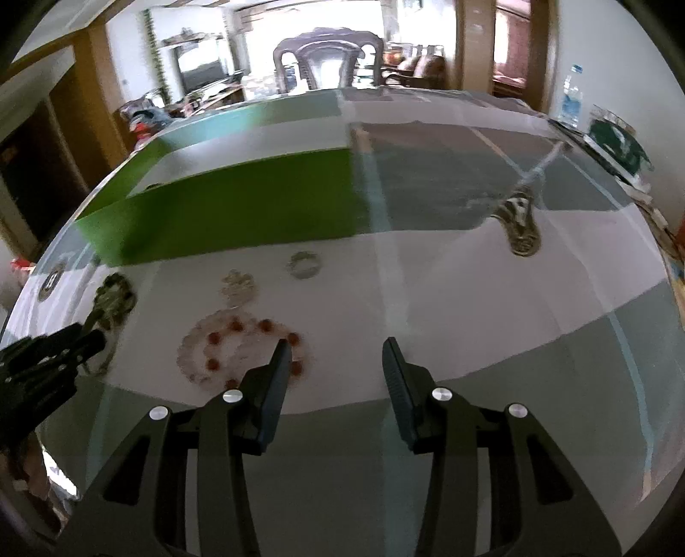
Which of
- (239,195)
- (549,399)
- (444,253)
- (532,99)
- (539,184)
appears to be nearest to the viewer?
(549,399)

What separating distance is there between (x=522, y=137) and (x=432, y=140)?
233 millimetres

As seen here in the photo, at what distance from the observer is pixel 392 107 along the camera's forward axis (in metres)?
0.39

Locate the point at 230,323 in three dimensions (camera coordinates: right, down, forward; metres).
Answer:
(-0.072, 0.030, 0.162)

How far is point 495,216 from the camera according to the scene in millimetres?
176

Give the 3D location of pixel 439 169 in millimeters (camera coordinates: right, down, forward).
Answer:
(113, -123, 267)

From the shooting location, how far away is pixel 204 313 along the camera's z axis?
16.9 centimetres

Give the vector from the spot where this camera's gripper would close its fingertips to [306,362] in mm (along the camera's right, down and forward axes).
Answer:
(-20, 11, 13)

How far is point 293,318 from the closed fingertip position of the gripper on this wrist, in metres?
0.04

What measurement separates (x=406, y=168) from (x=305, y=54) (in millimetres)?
920

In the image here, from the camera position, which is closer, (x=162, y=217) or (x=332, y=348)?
(x=332, y=348)

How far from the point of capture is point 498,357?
131 millimetres

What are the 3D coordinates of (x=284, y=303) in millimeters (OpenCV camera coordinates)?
(-36, 17, 170)

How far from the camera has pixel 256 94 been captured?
3.75 m

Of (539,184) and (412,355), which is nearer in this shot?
(412,355)

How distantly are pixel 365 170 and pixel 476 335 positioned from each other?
8.16 inches

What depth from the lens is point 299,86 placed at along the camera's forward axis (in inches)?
33.90

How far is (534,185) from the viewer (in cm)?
20.5

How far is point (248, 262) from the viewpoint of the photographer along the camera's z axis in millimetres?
196

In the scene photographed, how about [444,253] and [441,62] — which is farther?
[441,62]

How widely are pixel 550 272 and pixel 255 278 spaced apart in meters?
0.23

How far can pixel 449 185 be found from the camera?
0.800 ft

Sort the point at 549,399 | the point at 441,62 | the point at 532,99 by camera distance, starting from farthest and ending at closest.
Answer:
1. the point at 532,99
2. the point at 441,62
3. the point at 549,399

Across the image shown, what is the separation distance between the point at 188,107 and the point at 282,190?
12.591 ft

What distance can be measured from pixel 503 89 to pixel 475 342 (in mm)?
4303

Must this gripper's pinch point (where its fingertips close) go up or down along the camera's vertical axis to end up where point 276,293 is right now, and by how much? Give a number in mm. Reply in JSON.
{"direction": "up", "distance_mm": 26}

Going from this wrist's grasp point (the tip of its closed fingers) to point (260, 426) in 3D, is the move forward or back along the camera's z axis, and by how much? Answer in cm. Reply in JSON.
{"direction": "back", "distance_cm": 6.3}
